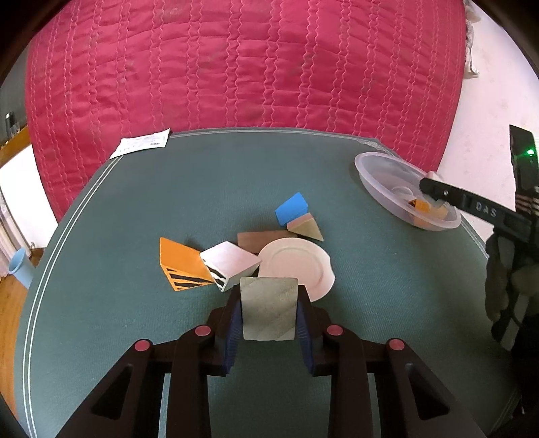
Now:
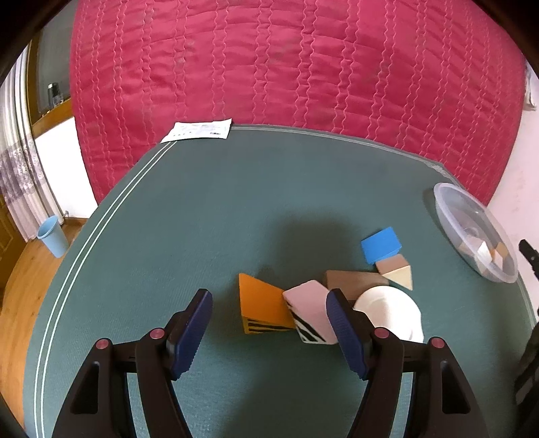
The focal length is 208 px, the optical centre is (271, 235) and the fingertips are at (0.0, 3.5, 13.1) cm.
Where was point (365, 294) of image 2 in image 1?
[268, 245]
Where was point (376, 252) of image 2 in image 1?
[287, 215]
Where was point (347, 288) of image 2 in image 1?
[254, 243]
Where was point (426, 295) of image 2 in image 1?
[341, 245]
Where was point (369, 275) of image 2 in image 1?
[277, 232]
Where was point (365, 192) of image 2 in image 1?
[285, 171]
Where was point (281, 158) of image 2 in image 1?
[210, 155]
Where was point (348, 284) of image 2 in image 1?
[256, 240]
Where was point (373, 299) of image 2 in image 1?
[276, 248]
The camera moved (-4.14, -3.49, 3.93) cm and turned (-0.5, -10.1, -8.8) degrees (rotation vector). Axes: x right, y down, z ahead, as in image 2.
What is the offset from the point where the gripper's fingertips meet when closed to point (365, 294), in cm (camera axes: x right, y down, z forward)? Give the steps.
In image 1: (268, 245)
Lens distortion: too large to triangulate
Depth ≈ 13.8 cm
Right of the camera ≈ 7.0 cm
Down from the camera ≈ 4.4 cm
Offset = (right, down, depth) - fingertips = (7.0, 4.4, 13.8) - (0.0, 3.5, 13.1) = (7.0, 0.9, 0.7) cm
If I closed now, would that point be between the fingertips? no
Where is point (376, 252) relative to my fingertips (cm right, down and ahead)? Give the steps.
In image 1: (287, 215)
Lens distortion: too large to triangulate
Depth ≈ 18.5 cm
Right of the camera ≈ 10.4 cm
Down from the camera ≈ 1.7 cm
Offset = (right, down, depth) - fingertips = (10.4, 1.7, 18.5) - (0.0, 3.5, 13.1) = (10.4, -1.8, 5.4) cm
If I closed now, would that point be between the fingertips? no
